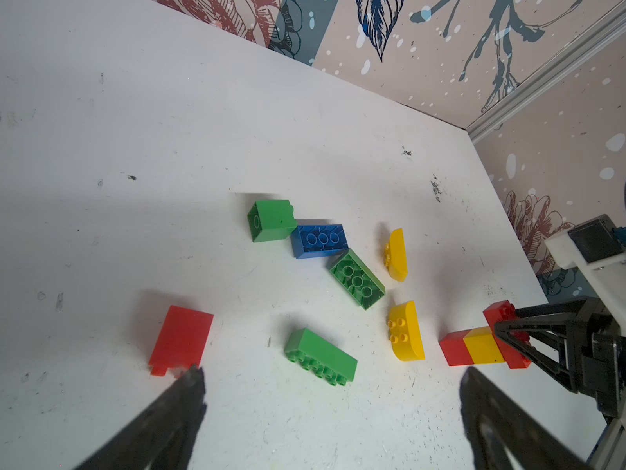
Guess how far the spot at pixel column 227, row 194 is from the lens. Give it in cm. A rough figure will do. Answer in a sentence.
The spot at pixel column 227, row 194 lies at roughly 30 cm from the camera.

What's the range from the camera to the spot at pixel column 449, row 34, in cm? A rough figure will do. Answer in a sentence.
The camera is separated from the spot at pixel column 449, row 34 by 51 cm.

What is the true 3D distance from the spot at pixel column 307, row 423 to the spot at pixel column 365, row 44, in cm? A rough figure will do. Answer in a sentence.
The segment joining the spot at pixel column 307, row 423 and the spot at pixel column 365, row 44 has a length of 57 cm.

the spot at pixel column 307, row 423 vs the spot at pixel column 365, row 44, which is further away
Answer in a sentence.
Comparing the spot at pixel column 365, row 44 and the spot at pixel column 307, row 423, the more distant object is the spot at pixel column 365, row 44.

What is the distance between the camera and the spot at pixel column 111, row 78, in cm? A rough figure will do. Answer in a sentence.
The distance between the lens and the spot at pixel column 111, row 78 is 28 cm.

Find the depth of the spot at pixel column 119, row 50. Give it in cm. A rough figure will do. Answer in a sentence.
The distance between the lens and the spot at pixel column 119, row 50 is 30 cm.

distance from the spot at pixel column 227, row 194 to the spot at pixel column 189, row 235, in cm? A rough figure will do. Answer in a sentence.
Measured in 3D, the distance from the spot at pixel column 227, row 194 to the spot at pixel column 189, row 235 is 6 cm.

The spot at pixel column 189, row 235 — depth, in cm? A rough figure will do. Answer in a sentence.
The depth of the spot at pixel column 189, row 235 is 26 cm.

